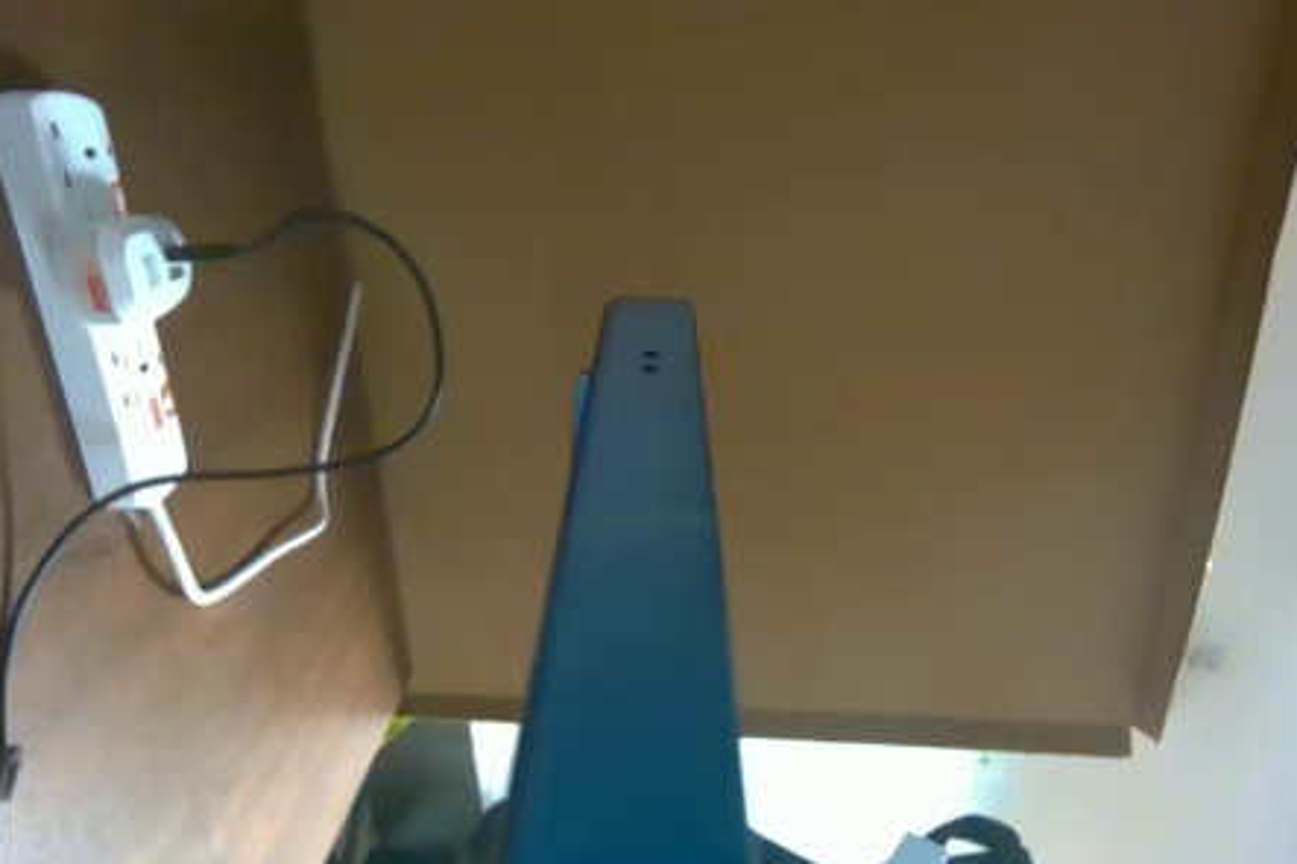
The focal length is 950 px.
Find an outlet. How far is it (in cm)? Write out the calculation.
Location: (48, 133)
Edges: (37, 93), (146, 479)
Size in the image = √((146 − 37)² + (479 − 93)²) = 401 px
Physical size ≈ 19.3 cm
Distance = focal length × physical size / size in the image = 950 × 19.3 / 401 = 45.7 cm
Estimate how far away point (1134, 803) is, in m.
2.71
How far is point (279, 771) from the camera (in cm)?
73.0
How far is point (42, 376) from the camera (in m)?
0.47
